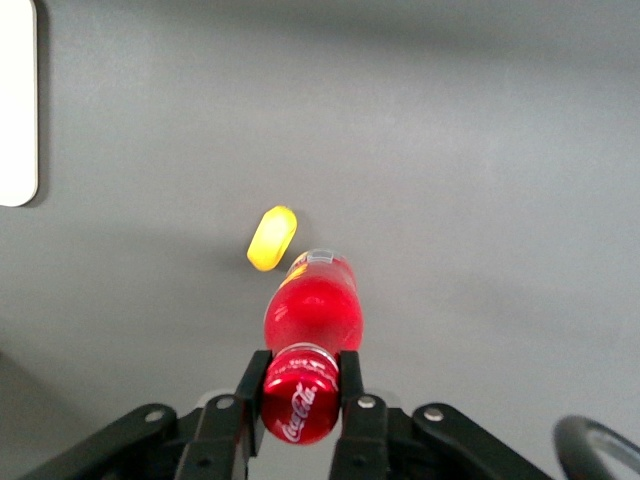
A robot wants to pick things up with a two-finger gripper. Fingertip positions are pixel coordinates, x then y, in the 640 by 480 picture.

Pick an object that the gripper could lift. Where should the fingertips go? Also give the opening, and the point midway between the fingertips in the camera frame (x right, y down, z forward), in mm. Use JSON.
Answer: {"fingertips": [[252, 225], [296, 246]], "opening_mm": 61, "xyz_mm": [-62, -5, 482]}

